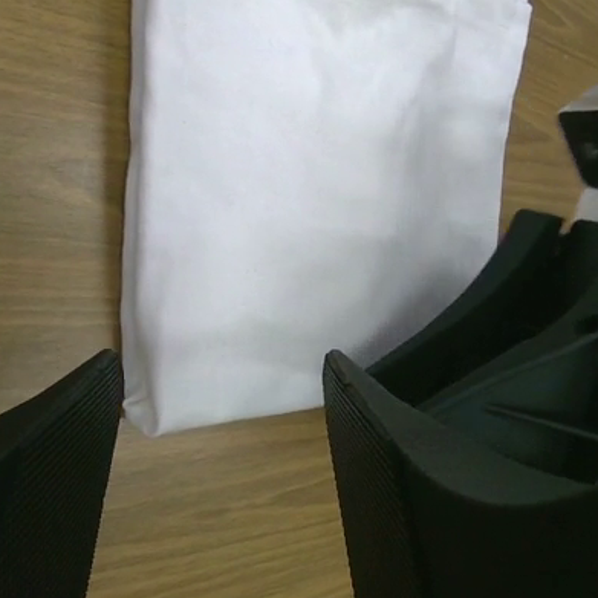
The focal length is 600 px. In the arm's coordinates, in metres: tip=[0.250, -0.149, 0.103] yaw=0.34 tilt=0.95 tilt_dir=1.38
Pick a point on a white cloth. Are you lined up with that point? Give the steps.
White cloth: at (329, 58)
Where the gripper would land if lowered straight down: (87, 319)
Error right in the picture ~ 0.108 m
Error up in the picture ~ 0.108 m
Picture right, in the arm's axes = (cos(yaw), sin(yaw)) = (cos(0.34), sin(0.34)) = (0.943, 0.333)
Picture up, in the arm's axes = (-sin(yaw), cos(yaw)) = (-0.333, 0.943)
Move = error right * picture right + error up * picture up = 0.108 * (0.943, 0.333) + 0.108 * (-0.333, 0.943) = (0.066, 0.138) m
Goal = tip + move = (0.250, -0.149) + (0.066, 0.138) = (0.316, -0.011) m
Length of the move = sqrt(0.066**2 + 0.138**2) = 0.153 m
Lined up (within 0.02 m)? 0.153 >= 0.02, so no
